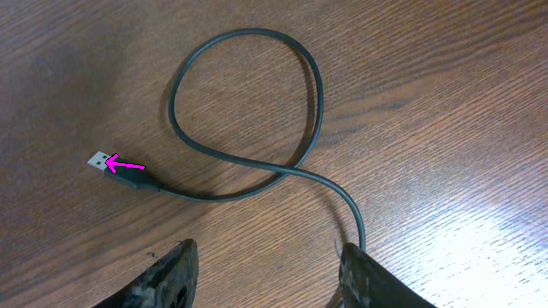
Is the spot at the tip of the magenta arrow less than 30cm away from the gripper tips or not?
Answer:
yes
